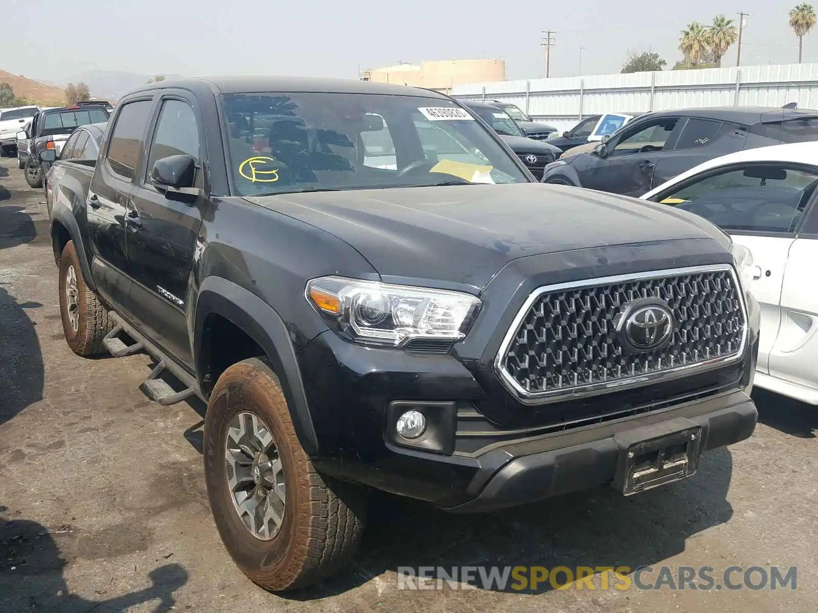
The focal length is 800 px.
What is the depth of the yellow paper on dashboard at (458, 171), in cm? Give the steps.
Endpoints: (429, 170), (493, 180)
Actual span ~ 33.5 cm
Span in the image = sqrt((493 - 429)**2 + (180 - 170)**2) = 65 px
Depth = focal length * actual span / span in the image = 800 * 33.5 / 65 = 412.3 cm
